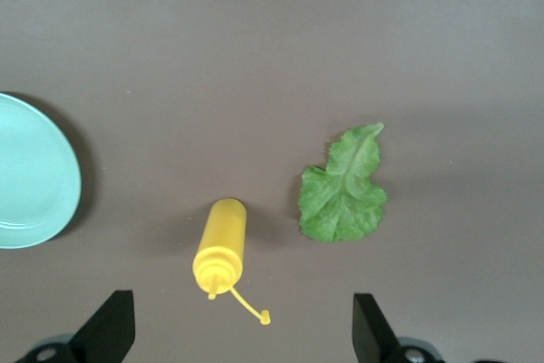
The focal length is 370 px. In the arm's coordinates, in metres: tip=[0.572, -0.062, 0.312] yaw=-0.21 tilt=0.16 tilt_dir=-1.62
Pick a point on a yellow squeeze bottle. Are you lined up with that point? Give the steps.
Yellow squeeze bottle: at (218, 260)
Spot straight below the gripper: (253, 146)
Error right in the picture ≈ -0.033 m
Error up in the picture ≈ -0.077 m
Picture right, in the arm's axes = (cos(yaw), sin(yaw)) = (cos(-0.21), sin(-0.21)) = (0.978, -0.208)
Picture up, in the arm's axes = (-sin(yaw), cos(yaw)) = (0.208, 0.978)
Move = error right · picture right + error up · picture up = -0.033 · (0.978, -0.208) + (-0.077) · (0.208, 0.978) = (-0.048, -0.068) m
Goal = tip + move = (0.572, -0.062) + (-0.048, -0.068) = (0.524, -0.130) m
Distance to move = √((-0.048)² + (-0.068)²) = 0.083 m
Lined up (within 0.02 m)? 0.083 ≥ 0.02, so no
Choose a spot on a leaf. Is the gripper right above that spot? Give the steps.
Leaf: at (340, 203)
Spot straight below the gripper: (253, 146)
Error right in the picture ≈ 0.111 m
Error up in the picture ≈ -0.075 m
Picture right, in the arm's axes = (cos(yaw), sin(yaw)) = (cos(-0.21), sin(-0.21)) = (0.978, -0.208)
Picture up, in the arm's axes = (-sin(yaw), cos(yaw)) = (0.208, 0.978)
Move = error right · picture right + error up · picture up = 0.111 · (0.978, -0.208) + (-0.075) · (0.208, 0.978) = (0.093, -0.096) m
Goal = tip + move = (0.572, -0.062) + (0.093, -0.096) = (0.665, -0.158) m
Distance to move = √(0.093² + (-0.096)²) = 0.134 m
Lined up (within 0.02 m)? 0.134 ≥ 0.02, so no
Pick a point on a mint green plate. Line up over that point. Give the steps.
Mint green plate: at (19, 164)
Spot straight below the gripper: (253, 146)
Error right in the picture ≈ -0.289 m
Error up in the picture ≈ -0.016 m
Picture right, in the arm's axes = (cos(yaw), sin(yaw)) = (cos(-0.21), sin(-0.21)) = (0.978, -0.208)
Picture up, in the arm's axes = (-sin(yaw), cos(yaw)) = (0.208, 0.978)
Move = error right · picture right + error up · picture up = -0.289 · (0.978, -0.208) + (-0.016) · (0.208, 0.978) = (-0.286, 0.044) m
Goal = tip + move = (0.572, -0.062) + (-0.286, 0.044) = (0.286, -0.018) m
Distance to move = √((-0.286)² + 0.044²) = 0.289 m
Lined up before the move (within 0.02 m)? 0.289 ≥ 0.02, so no
